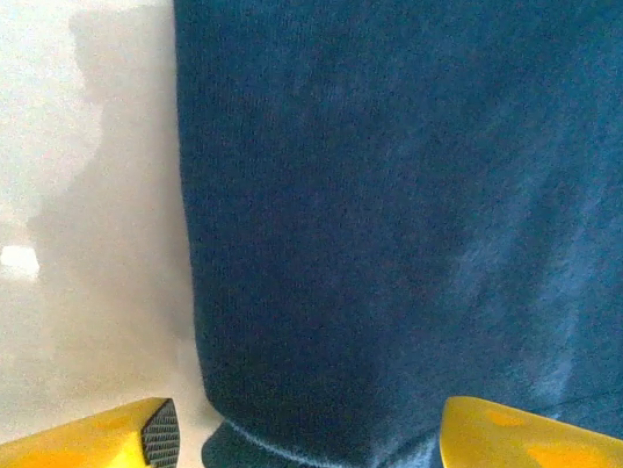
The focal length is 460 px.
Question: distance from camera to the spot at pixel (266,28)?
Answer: Roughly 82 millimetres.

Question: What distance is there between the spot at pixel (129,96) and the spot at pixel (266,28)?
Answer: Roughly 27 millimetres.

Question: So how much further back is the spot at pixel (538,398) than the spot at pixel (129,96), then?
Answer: Roughly 53 millimetres.

